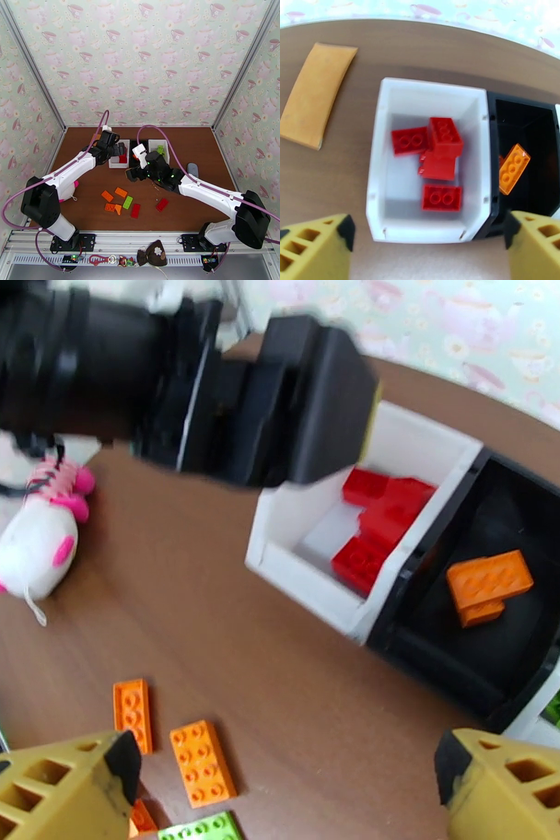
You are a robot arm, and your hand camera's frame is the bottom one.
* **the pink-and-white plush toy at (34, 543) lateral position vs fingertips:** 28.1 cm to the left.
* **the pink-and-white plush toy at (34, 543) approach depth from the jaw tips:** 25.3 cm.
